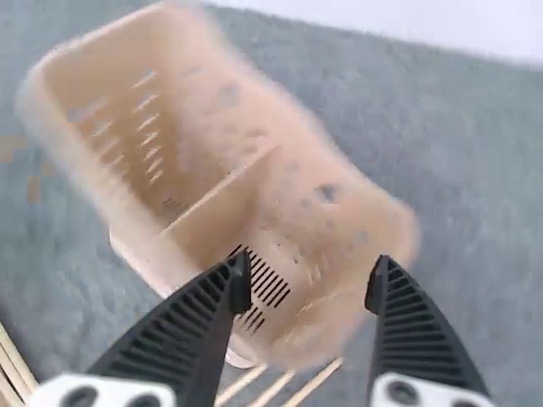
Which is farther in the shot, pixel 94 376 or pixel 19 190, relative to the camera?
pixel 19 190

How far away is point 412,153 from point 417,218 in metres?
0.058

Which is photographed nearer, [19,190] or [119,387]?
[119,387]

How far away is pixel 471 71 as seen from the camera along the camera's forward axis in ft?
1.169

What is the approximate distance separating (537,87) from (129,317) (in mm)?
406

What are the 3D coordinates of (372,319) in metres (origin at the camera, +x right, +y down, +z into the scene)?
(0.077, 0.088, 0.283)

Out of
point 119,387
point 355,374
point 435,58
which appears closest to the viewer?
point 119,387

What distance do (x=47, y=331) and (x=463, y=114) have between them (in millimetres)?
383

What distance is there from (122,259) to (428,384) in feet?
0.909

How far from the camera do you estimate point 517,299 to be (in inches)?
11.37

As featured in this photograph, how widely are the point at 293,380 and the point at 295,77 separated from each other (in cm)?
25.1

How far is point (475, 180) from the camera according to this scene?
321 millimetres

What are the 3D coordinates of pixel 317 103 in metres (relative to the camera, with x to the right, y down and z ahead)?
(0.045, -0.086, 0.343)

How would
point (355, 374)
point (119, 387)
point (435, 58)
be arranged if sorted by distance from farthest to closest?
point (435, 58), point (355, 374), point (119, 387)

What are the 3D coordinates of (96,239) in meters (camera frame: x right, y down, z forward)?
(-0.145, 0.034, 0.328)

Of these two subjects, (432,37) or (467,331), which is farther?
(432,37)

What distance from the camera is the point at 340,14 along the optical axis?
0.376m

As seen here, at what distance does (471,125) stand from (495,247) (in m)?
0.108

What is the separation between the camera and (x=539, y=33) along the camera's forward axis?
37.1 centimetres

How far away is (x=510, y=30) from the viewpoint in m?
0.374

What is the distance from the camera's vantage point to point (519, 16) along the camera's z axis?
0.366 metres

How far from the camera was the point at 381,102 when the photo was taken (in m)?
0.343

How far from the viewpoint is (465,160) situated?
1.072 ft
